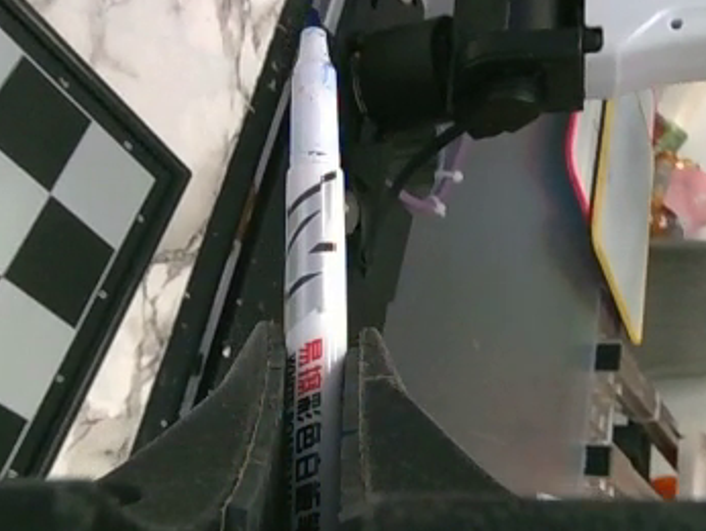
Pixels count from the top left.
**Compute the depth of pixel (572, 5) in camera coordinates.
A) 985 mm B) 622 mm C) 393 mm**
C

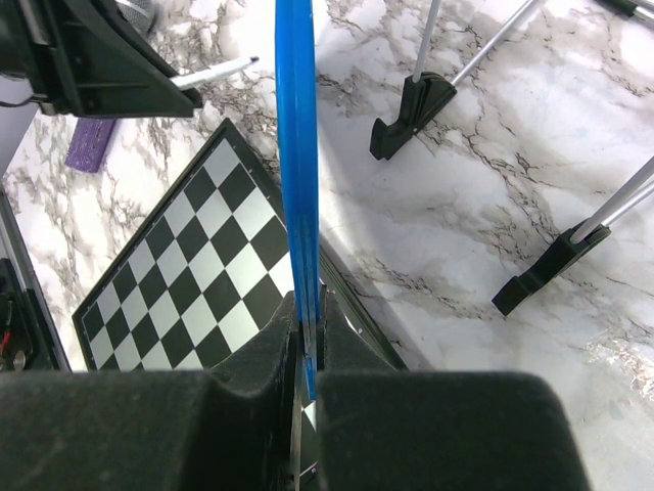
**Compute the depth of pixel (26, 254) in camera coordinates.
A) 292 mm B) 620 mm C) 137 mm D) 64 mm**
B

